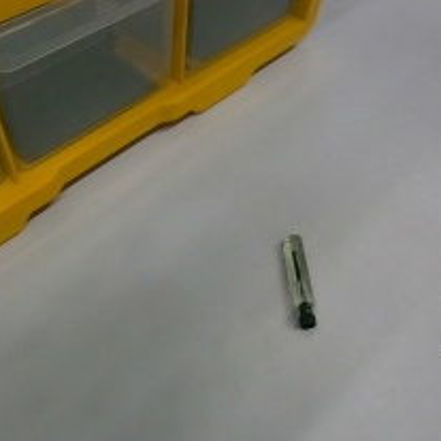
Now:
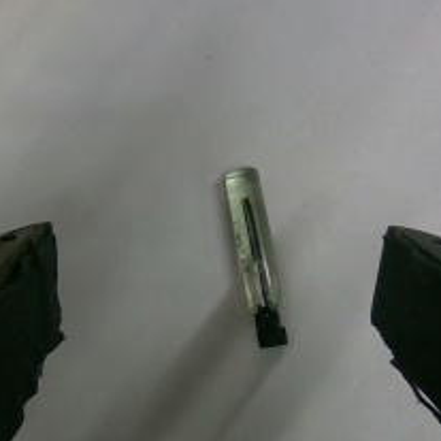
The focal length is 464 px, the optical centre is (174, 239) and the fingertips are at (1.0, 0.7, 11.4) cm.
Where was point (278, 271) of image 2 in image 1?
[311, 291]
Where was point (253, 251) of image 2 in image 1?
[297, 277]
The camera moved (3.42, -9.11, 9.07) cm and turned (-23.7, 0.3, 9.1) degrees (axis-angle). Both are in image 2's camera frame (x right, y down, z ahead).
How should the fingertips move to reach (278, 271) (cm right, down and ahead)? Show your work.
Same point in image 1: (311, 291)
Lens distortion: small
With the camera's turn undone = (311, 291) rotated by (23.7, -0.3, -9.1) degrees = (306, 71)
Shift in y = 71 - 271 = -200 px
Pixels from centre = 71 - 239 = -168 px
Depth = (focal length * move down - pixels from centre * move ahead) / shift = (464 * (-9.11) - (-168) * 9.07) / (-200) = (-4227.04 - (-1523.76)) / (-200) = -2703.28 / (-200) = 13.5 cm
Right of the camera = (x - centre x) * depth / focal length = (278 - 174) * 13.5 / 464 = 3.0 cm
Down from the camera = (y - centre y) * depth / focal length = (271 - 239) * 13.5 / 464 = 0.9 cm
Offset = (right, down, depth) - fingertips = (3.0, 0.9, 13.5) - (1.0, 0.7, 11.4) = (2.0, 0.2, 2.1) cm
Between the fingers? no
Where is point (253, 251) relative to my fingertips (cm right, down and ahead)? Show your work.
Same point in image 1: (297, 277)
Lens distortion: small
With the camera's turn undone = (297, 277) rotated by (23.7, -0.3, -9.1) degrees = (291, 58)
Shift in y = 58 - 251 = -193 px
Pixels from centre = 58 - 239 = -181 px
Depth = (focal length * move down - pixels from centre * move ahead) / shift = (464 * (-9.11) - (-181) * 9.07) / (-193) = (-4227.04 - (-1641.67)) / (-193) = -2585.37 / (-193) = 13.4 cm
Right of the camera = (x - centre x) * depth / focal length = (253 - 174) * 13.4 / 464 = 2.3 cm
Down from the camera = (y - centre y) * depth / focal length = (251 - 239) * 13.4 / 464 = 0.3 cm
Offset = (right, down, depth) - fingertips = (2.3, 0.3, 13.4) - (1.0, 0.7, 11.4) = (1.3, -0.4, 2.0) cm
Between the fingers? no
